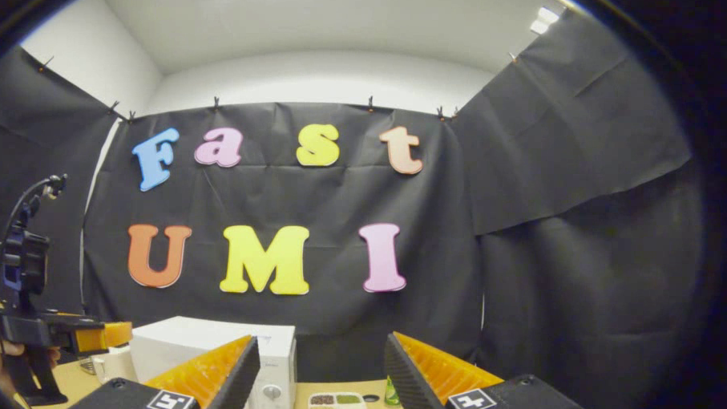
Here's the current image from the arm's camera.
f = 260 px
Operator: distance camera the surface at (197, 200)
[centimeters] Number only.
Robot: 91.0
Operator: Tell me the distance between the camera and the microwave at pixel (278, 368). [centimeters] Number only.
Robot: 42.7
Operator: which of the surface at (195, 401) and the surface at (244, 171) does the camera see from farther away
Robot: surface at (244, 171)
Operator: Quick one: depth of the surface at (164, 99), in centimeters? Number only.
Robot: 155.8
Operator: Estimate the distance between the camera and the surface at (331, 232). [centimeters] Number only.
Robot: 99.0
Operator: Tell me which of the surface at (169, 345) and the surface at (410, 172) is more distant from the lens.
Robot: surface at (410, 172)
